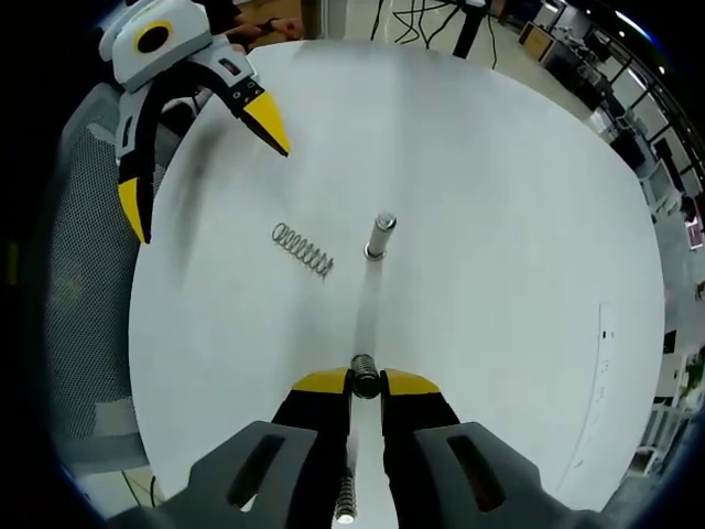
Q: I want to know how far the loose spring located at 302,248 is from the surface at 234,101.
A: about 124 millimetres
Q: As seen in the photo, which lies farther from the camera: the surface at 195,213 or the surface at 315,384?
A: the surface at 195,213
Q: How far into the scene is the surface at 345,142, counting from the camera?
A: about 199 millimetres
